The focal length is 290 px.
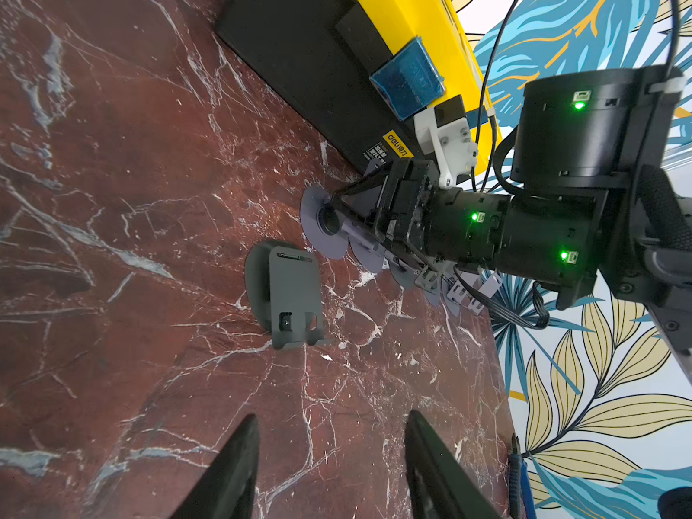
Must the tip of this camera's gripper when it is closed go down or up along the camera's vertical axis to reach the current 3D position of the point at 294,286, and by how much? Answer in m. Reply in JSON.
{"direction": "up", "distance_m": 0.028}

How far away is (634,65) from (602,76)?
1.812ft

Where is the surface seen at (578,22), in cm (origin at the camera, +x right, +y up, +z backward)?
(35.0, 33.7, -45.7)

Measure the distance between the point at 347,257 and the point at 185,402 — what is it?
0.228 metres

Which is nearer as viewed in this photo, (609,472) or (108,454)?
(108,454)

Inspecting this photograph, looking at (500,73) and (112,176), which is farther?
(500,73)

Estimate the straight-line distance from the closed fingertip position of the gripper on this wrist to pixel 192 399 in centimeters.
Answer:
13.8

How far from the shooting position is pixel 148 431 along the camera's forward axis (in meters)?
0.164

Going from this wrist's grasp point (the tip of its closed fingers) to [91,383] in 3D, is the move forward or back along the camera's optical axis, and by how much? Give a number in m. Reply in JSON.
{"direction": "forward", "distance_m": 0.055}

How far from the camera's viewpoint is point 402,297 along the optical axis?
0.452 metres

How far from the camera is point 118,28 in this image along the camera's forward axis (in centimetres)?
21.2

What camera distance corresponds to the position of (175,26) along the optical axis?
0.254m

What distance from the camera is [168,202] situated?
208 millimetres

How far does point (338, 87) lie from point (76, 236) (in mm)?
280

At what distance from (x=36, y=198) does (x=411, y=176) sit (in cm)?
24.3

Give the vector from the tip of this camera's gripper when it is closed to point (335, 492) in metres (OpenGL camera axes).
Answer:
(-0.005, -0.141, -0.160)

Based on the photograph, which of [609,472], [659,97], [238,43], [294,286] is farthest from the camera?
[609,472]

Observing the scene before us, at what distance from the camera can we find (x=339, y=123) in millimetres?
370

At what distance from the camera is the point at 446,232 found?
0.780 ft

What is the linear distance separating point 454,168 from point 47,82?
0.321 meters

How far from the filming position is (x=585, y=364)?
693mm

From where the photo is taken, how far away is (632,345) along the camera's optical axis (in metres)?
0.652

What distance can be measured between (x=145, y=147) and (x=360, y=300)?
25.9cm

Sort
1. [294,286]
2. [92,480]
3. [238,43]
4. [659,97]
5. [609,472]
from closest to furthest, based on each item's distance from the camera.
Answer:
[92,480] → [659,97] → [294,286] → [238,43] → [609,472]

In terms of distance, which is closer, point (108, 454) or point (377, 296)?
point (108, 454)

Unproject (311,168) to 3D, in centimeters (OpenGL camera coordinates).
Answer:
(-4.3, 10.6, -35.7)

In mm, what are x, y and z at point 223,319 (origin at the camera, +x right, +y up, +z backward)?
(-93, -43, -217)
